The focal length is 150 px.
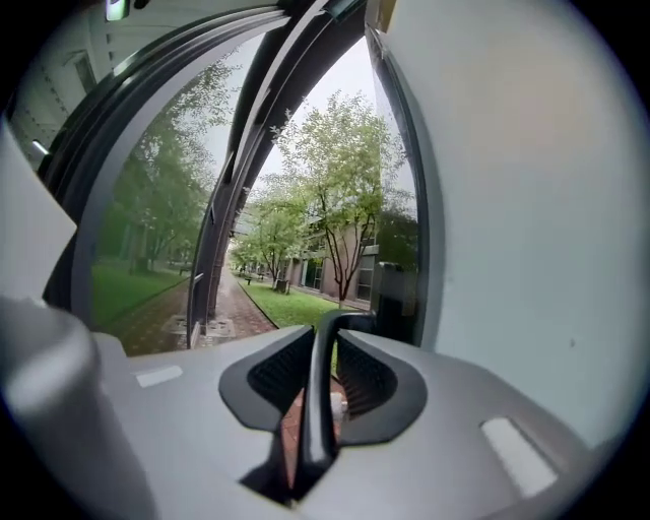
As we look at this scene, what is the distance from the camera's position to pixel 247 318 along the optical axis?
3.369m

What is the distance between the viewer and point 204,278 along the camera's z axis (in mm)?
2095

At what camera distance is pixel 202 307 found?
2.045 metres

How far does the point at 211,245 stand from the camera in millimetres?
2177

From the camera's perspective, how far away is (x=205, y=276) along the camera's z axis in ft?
6.916
